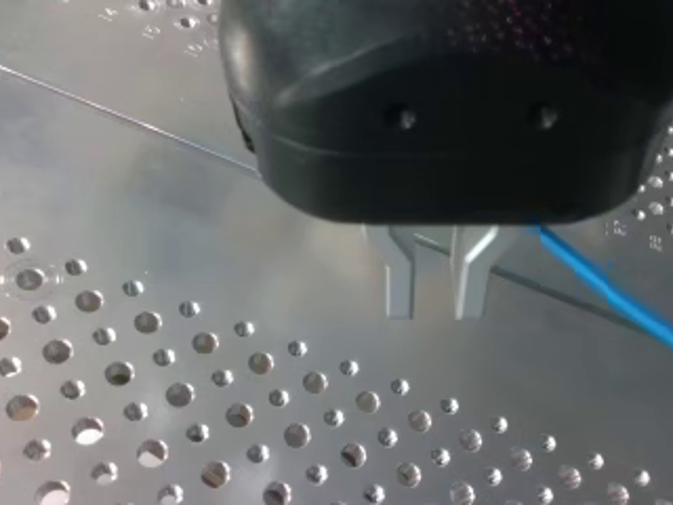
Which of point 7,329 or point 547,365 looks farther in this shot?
point 547,365

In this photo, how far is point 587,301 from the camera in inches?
10.86

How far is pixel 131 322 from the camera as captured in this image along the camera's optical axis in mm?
220

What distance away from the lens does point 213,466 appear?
0.20 metres

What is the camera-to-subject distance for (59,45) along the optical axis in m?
0.28

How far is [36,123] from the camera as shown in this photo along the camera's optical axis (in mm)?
256

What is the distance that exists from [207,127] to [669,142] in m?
0.26

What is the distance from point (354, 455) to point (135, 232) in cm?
11.2

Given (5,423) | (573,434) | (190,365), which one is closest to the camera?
(5,423)

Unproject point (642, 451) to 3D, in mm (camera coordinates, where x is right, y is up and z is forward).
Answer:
(120, -78, 240)

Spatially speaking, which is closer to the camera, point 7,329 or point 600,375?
point 7,329

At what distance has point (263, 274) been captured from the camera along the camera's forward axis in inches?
9.57

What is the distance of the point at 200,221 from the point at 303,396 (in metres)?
0.08

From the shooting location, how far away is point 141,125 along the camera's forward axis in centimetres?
26.9

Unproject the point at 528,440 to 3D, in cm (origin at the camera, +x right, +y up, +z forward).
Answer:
(7.1, -7.0, 23.1)

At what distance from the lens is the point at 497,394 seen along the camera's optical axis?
0.783ft

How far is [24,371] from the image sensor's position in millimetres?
203

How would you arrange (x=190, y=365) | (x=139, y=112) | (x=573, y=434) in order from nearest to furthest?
(x=190, y=365)
(x=573, y=434)
(x=139, y=112)

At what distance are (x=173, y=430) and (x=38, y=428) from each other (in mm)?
38

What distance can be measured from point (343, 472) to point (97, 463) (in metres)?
0.07

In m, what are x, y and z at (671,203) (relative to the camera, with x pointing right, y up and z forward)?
(0.180, 0.027, 0.332)

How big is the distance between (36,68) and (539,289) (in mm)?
227
